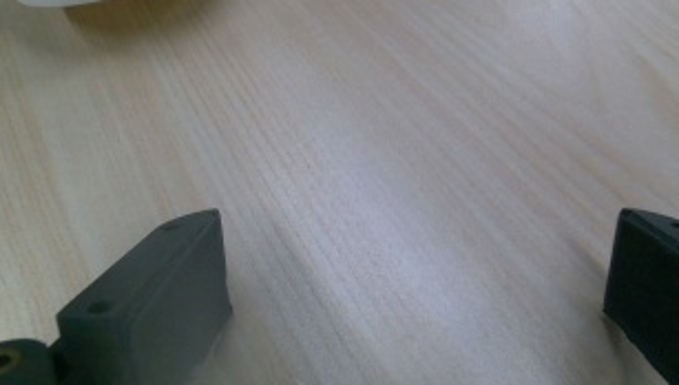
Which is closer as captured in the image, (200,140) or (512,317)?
(512,317)

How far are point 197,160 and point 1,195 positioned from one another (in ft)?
0.162

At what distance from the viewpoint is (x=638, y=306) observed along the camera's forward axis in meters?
0.078

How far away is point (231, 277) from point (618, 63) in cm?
12.1

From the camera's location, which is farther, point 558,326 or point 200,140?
point 200,140

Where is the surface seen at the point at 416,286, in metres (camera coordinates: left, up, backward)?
(-0.018, -0.021, -0.107)

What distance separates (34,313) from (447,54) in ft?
0.406

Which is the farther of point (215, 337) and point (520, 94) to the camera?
point (520, 94)

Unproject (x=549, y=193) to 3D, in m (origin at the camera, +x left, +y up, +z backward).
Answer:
(-0.052, 0.000, -0.115)

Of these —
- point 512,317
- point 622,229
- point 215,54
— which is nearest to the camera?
point 622,229

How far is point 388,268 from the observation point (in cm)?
10.9

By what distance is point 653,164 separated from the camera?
0.116 meters

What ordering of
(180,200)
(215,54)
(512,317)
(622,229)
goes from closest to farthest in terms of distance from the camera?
(622,229) < (512,317) < (180,200) < (215,54)

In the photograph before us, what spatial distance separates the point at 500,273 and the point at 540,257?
0.010 m

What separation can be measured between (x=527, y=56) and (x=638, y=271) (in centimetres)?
7.8

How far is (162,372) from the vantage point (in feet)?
0.226

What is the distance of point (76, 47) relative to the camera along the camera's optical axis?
15.1 cm

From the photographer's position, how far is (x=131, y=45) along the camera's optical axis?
150 millimetres

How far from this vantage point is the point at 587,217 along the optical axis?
111mm

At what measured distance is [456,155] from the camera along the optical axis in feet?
0.401

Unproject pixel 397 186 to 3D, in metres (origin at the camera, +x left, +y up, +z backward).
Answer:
(-0.015, 0.001, -0.120)

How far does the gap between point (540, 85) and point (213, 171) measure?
92 mm

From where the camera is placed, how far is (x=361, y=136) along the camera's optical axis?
128 millimetres
